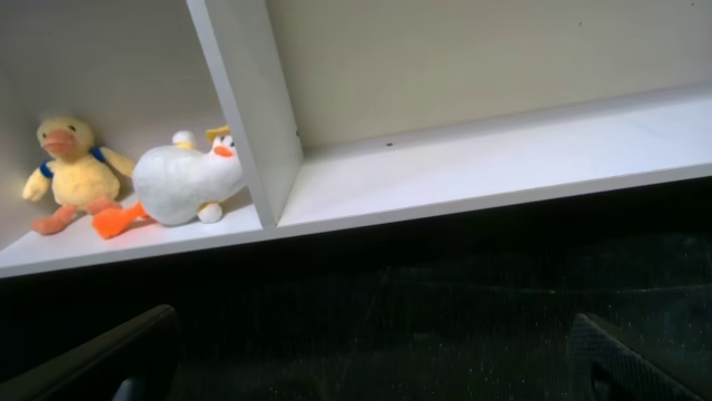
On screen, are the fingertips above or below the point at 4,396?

above

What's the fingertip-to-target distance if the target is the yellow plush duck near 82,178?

44.8 cm

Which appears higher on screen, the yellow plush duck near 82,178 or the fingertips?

the yellow plush duck near 82,178

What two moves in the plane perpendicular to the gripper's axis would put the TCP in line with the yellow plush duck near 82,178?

left 31.6 cm, then down 9.4 cm

